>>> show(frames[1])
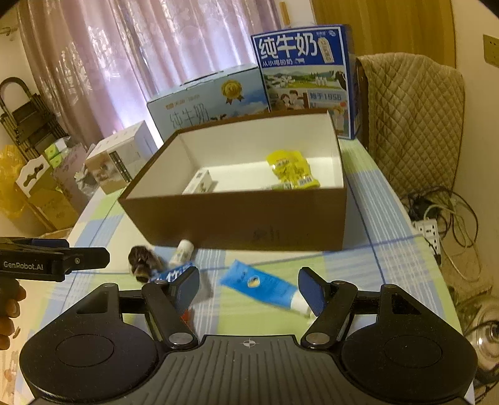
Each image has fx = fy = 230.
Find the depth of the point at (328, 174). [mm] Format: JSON {"answer_mm": 468}
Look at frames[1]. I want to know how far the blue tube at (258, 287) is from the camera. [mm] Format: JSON {"answer_mm": 322}
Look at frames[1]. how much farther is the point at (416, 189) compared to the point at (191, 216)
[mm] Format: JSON {"answer_mm": 385}
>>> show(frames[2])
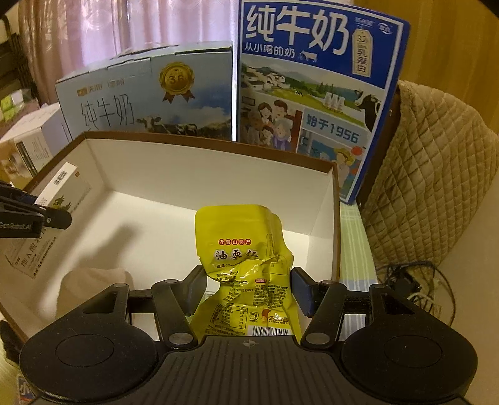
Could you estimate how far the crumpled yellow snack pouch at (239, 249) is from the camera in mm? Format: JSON {"answer_mm": 124}
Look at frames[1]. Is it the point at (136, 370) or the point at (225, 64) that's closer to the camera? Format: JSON {"answer": "point at (136, 370)"}
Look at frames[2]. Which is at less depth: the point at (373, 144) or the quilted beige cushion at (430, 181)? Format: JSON {"answer": "point at (373, 144)"}
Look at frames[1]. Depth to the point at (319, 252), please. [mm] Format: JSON {"answer_mm": 349}
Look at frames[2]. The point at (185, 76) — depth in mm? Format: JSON {"answer_mm": 270}
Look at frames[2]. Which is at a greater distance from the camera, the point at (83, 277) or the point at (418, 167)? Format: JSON {"answer": "point at (418, 167)"}
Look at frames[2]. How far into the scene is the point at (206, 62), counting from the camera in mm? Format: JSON {"answer_mm": 260}
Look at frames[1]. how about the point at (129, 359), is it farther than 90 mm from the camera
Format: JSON {"answer": false}
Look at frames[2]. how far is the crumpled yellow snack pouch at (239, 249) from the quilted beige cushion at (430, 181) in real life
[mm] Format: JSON {"answer_mm": 507}
